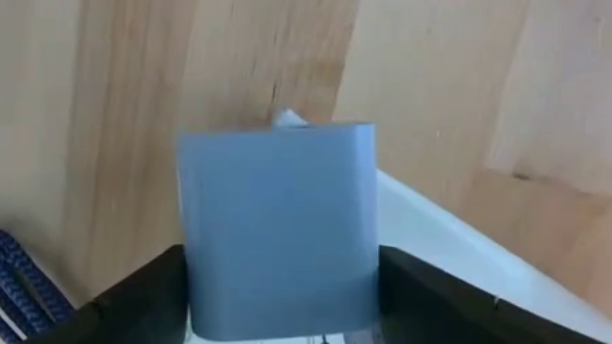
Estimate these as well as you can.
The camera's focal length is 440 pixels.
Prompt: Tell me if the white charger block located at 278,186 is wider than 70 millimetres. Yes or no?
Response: No

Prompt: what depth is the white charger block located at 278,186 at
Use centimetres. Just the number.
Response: 8.9

